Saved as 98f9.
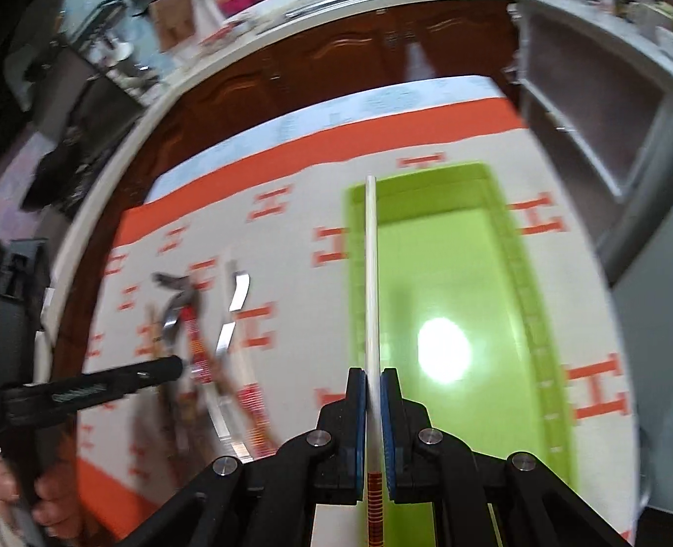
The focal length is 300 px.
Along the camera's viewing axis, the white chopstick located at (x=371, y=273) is 0.134 m out.
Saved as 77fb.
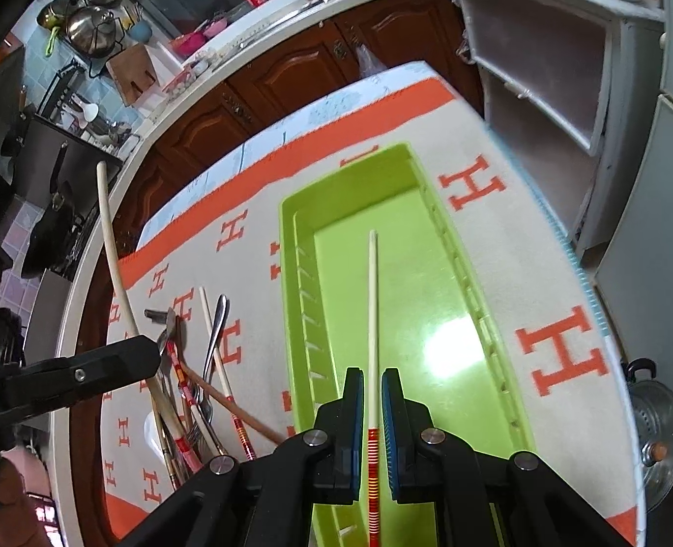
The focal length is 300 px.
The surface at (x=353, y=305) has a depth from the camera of 0.227 m.
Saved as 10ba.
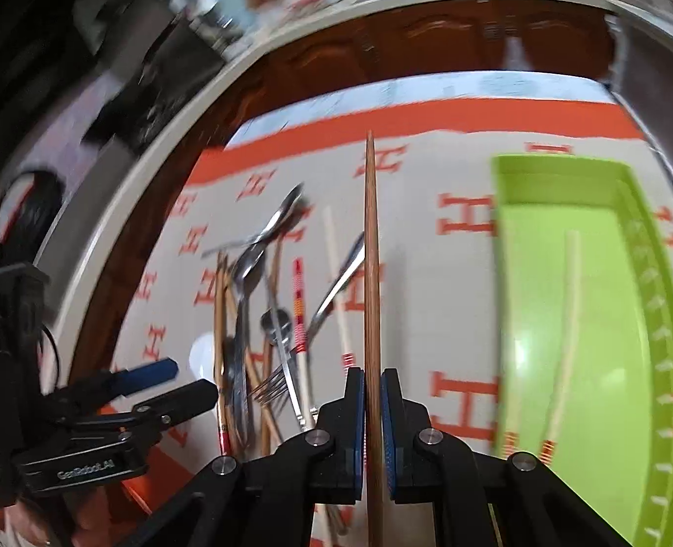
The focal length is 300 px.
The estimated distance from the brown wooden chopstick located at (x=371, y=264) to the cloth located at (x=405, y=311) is 0.086 m.
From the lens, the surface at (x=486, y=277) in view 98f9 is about 0.209 m away.
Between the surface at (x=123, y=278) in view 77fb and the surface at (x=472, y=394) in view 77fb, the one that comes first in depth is the surface at (x=472, y=394) in view 77fb.
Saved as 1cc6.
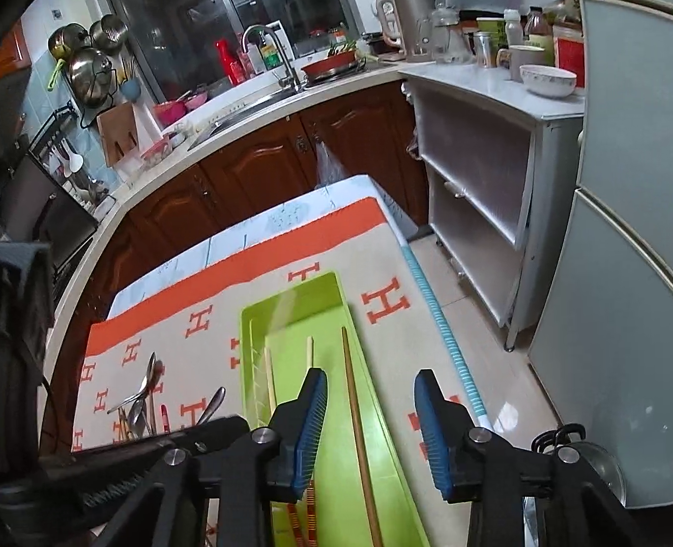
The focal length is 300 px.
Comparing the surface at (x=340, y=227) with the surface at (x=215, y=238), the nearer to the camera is the surface at (x=340, y=227).
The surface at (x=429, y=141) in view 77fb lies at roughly 0.270 m from the camera.
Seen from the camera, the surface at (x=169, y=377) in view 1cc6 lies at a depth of 0.365 m.
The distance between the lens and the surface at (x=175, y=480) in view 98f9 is 0.216 m.
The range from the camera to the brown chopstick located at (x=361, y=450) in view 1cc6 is 0.222 m.
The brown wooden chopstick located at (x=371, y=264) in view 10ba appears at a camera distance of 0.136 m.
